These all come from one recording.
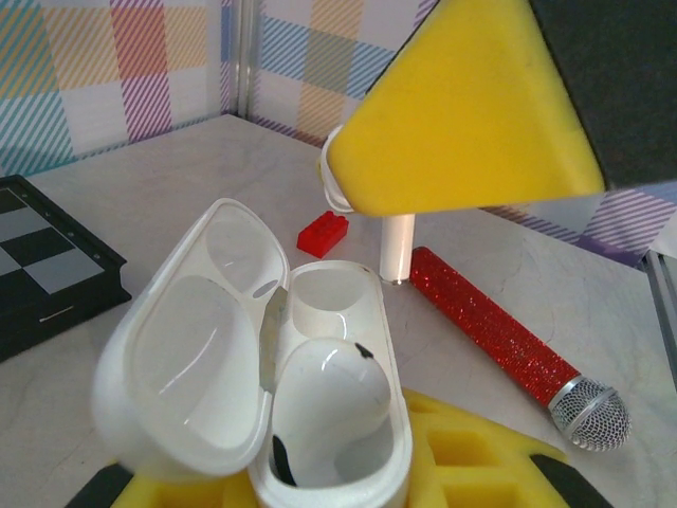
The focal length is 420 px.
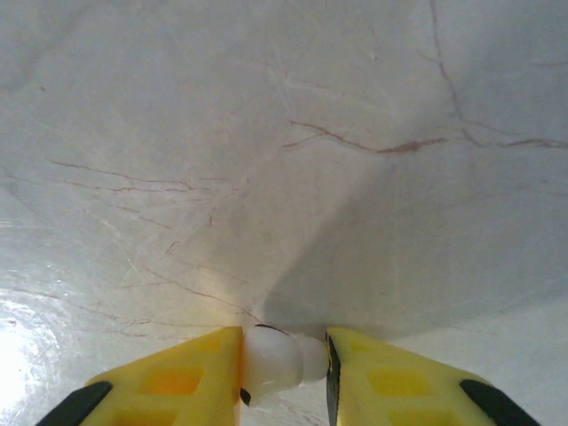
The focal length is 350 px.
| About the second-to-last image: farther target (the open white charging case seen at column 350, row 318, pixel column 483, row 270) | Pixel column 483, row 270 |
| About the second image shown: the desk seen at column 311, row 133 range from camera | 6.8 centimetres |
